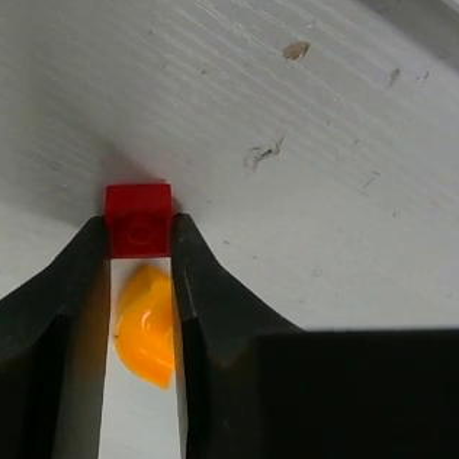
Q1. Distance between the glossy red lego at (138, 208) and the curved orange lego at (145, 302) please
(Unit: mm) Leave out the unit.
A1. 34

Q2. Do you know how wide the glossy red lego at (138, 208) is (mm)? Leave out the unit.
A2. 16

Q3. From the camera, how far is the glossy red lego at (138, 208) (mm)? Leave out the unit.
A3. 141

